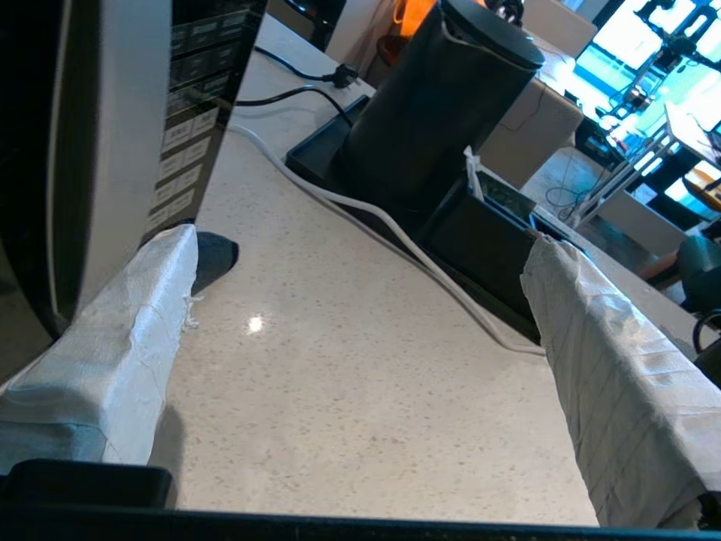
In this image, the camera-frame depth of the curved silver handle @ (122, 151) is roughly 16.5 cm.
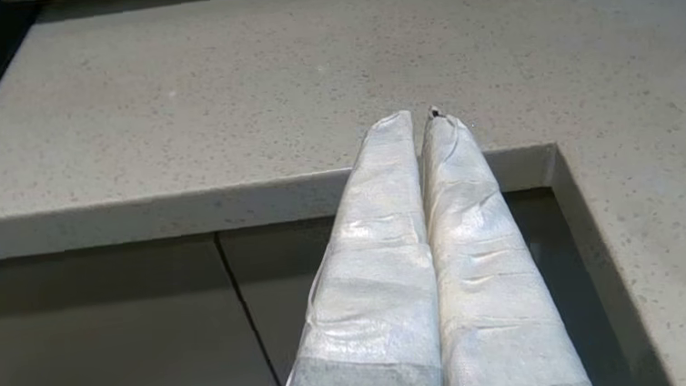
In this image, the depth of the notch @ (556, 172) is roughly 34.3 cm.
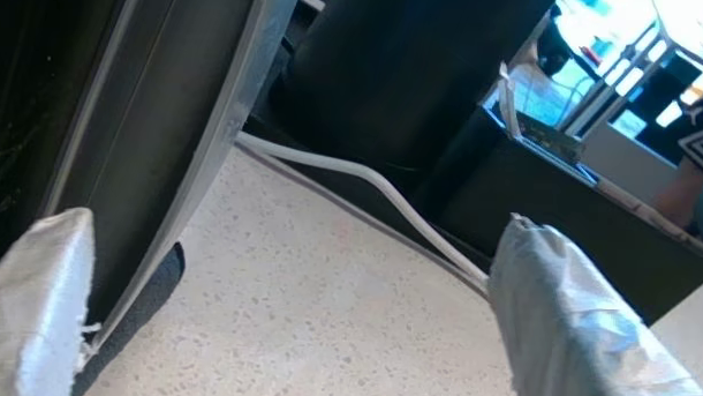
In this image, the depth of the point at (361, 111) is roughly 52.4 cm.
